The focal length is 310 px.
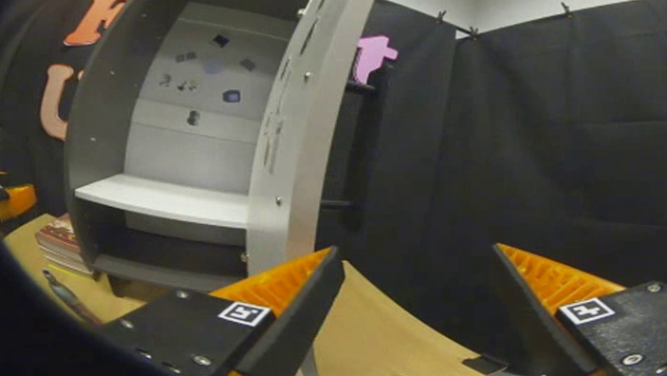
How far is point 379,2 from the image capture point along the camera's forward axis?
1056 millimetres

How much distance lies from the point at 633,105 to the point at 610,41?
28.5cm

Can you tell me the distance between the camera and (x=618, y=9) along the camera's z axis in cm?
48.1

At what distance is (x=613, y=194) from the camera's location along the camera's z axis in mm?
573

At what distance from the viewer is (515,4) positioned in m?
1.471

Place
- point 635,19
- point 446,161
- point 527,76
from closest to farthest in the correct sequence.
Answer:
1. point 635,19
2. point 527,76
3. point 446,161

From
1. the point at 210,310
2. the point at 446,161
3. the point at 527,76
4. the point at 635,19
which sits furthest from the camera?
the point at 446,161

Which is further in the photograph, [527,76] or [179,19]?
[527,76]

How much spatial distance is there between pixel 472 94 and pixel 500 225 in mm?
629

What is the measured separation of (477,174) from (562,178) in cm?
35.2

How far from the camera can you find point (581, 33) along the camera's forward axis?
644 millimetres

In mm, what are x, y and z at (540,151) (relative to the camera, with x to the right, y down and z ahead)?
(677, -116, 820)

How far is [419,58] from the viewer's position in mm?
1127

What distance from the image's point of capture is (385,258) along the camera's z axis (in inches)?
45.03

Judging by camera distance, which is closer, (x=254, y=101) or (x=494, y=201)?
(x=254, y=101)

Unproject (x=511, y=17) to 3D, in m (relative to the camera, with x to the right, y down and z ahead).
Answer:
(1.203, -1.345, 1.513)

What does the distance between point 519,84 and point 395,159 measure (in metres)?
0.590

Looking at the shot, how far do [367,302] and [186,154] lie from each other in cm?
65.0

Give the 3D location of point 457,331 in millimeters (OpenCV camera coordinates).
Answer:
(440, 688, 1027)

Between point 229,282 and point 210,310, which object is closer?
point 210,310

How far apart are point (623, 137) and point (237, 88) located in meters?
1.104

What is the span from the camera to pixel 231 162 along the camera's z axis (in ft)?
2.576

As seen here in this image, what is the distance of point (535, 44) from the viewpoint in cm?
83.6
